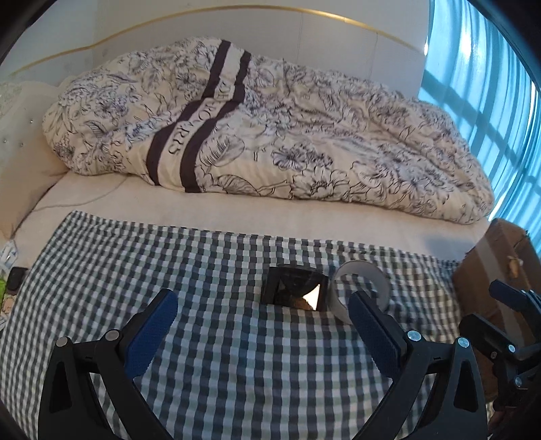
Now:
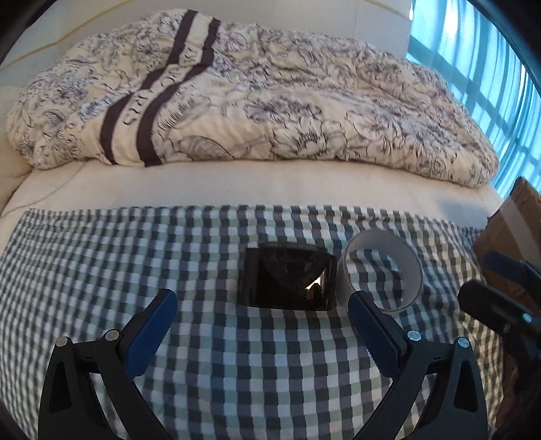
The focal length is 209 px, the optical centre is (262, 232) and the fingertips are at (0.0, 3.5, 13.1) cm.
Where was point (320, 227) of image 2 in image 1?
[321, 256]
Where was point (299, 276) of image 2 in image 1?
[301, 288]
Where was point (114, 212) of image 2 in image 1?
[165, 229]
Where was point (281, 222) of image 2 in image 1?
[293, 250]
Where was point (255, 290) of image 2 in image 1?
[273, 295]
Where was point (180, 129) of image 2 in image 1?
[219, 167]
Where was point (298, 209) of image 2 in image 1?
[306, 241]
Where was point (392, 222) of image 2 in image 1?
[377, 255]
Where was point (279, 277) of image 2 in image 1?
[290, 287]
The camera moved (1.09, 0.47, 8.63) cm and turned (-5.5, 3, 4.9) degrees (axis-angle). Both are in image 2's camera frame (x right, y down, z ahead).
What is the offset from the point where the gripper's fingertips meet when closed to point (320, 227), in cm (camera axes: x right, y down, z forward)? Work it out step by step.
Match in image 1: (321, 256)
Lens distortion: too large to triangulate
Estimated depth ≈ 20.8 cm
Right of the camera ≈ 6.0 cm
Down from the camera ≈ -0.4 cm
From the fingertips = (right, down, depth) − fingertips = (6.0, -0.4, 20.8) − (0.0, 3.5, 13.1) = (6.0, -3.9, 7.7) cm
Between the fingers? no
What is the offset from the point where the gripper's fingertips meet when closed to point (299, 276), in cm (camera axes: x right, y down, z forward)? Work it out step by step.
Match in image 1: (301, 288)
Lens distortion: too large to triangulate
Estimated depth ≈ 14.4 cm
Right of the camera = (x − centre x) × depth ÷ focal length = (299 − 262) × 14.4 ÷ 209 = 2.5 cm
Down from the camera = (y − centre y) × depth ÷ focal length = (276 − 232) × 14.4 ÷ 209 = 3.0 cm
From the fingertips = (right, down, depth) − fingertips = (2.5, 3.0, 14.4) − (0.0, 3.5, 13.1) = (2.5, -0.5, 1.3) cm
Between the fingers? maybe
